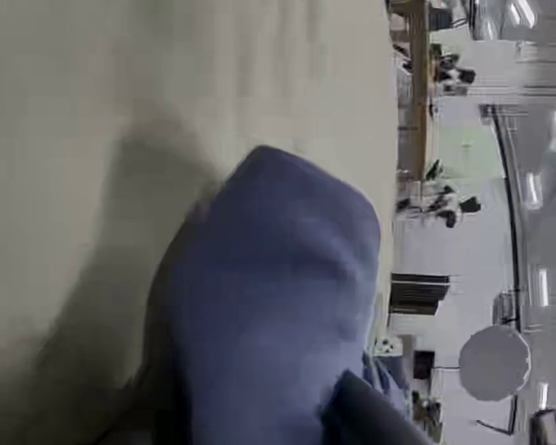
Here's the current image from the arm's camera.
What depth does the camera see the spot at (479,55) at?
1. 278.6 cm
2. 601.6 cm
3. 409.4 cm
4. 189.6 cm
2. 601.6 cm
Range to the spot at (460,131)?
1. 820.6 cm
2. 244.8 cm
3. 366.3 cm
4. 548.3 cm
4. 548.3 cm
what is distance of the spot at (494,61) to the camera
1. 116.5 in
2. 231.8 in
2. 231.8 in
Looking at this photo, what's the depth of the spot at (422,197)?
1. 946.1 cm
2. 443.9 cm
2. 443.9 cm
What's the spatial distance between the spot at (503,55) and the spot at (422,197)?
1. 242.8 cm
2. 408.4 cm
2. 408.4 cm
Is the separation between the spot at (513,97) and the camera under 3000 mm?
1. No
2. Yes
1. No
